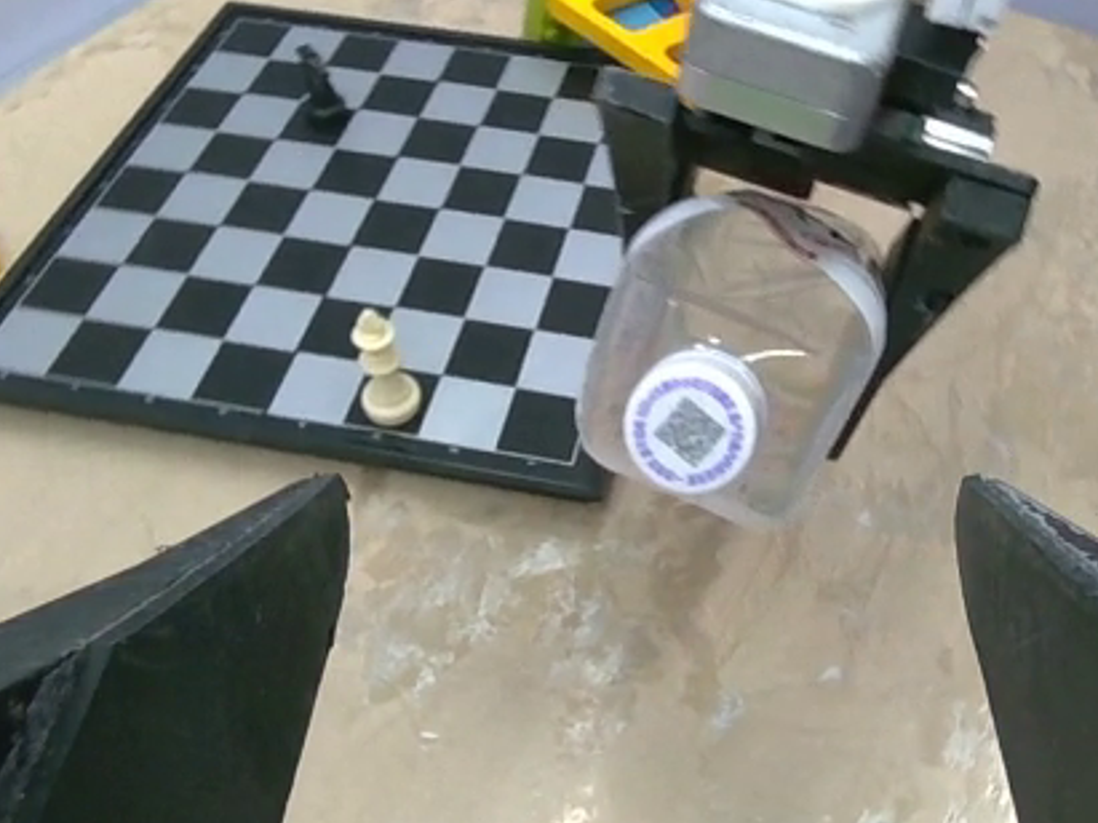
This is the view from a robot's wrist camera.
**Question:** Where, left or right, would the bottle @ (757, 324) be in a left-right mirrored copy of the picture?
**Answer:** Left

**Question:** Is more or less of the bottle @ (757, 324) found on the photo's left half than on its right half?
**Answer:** Less

